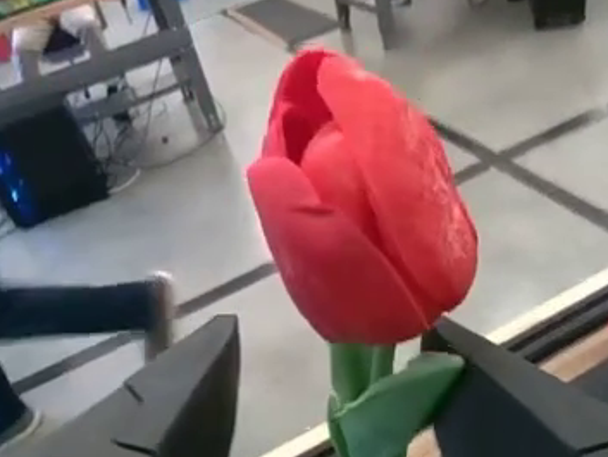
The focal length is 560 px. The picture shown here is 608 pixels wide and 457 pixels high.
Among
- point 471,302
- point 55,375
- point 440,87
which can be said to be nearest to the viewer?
point 471,302

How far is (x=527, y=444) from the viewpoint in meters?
0.069

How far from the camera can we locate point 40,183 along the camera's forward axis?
2.843 metres

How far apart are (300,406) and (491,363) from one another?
5.258 feet

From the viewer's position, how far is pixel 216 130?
3279 millimetres

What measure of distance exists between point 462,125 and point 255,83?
5.168ft

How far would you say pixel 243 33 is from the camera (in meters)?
4.598

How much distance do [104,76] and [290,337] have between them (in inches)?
77.31

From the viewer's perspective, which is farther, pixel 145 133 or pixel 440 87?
pixel 145 133

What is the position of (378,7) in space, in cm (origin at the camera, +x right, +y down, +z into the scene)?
(45.4, -135.8, 350.2)

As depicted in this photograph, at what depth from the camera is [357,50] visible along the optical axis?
3675mm

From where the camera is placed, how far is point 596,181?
2.053 meters

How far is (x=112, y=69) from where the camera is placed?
301.5cm

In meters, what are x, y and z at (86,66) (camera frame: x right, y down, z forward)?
(-1.159, -0.862, 2.963)

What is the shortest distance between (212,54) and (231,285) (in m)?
2.769

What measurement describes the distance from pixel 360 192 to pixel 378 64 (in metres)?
3.497

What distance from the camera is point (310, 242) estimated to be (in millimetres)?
84

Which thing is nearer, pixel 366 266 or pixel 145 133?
pixel 366 266

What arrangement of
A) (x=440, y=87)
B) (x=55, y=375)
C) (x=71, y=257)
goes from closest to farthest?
1. (x=55, y=375)
2. (x=71, y=257)
3. (x=440, y=87)

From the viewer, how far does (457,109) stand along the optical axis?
274.2 centimetres

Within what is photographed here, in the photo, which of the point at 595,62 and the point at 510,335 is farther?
the point at 595,62

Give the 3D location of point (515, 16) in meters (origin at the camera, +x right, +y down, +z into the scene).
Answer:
(1.281, -1.282, 3.455)

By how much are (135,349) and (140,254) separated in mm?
588
